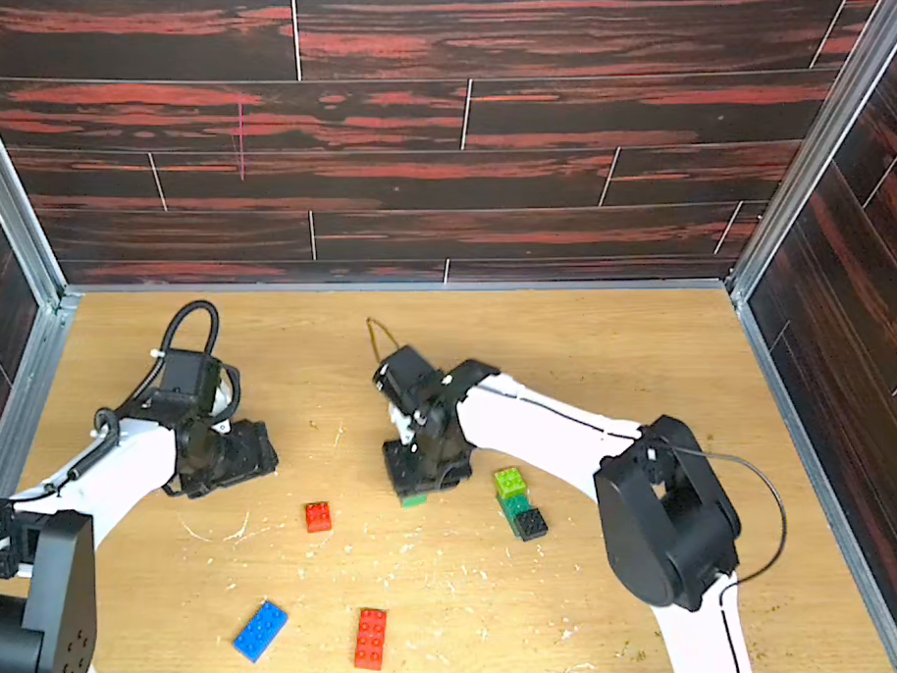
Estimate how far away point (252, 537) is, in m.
0.944
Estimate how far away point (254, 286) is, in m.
1.233
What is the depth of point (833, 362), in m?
1.026
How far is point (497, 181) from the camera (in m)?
1.077
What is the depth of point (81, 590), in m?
0.487
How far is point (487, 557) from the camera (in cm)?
92.3
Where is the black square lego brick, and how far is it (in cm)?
(530, 524), 91.6 cm
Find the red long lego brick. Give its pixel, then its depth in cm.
(369, 652), 83.4 cm
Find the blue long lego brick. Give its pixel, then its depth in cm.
(266, 623), 85.2 cm
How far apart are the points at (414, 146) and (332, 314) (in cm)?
31.0
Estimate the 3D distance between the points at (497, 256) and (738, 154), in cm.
38.2
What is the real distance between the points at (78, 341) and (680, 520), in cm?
94.6
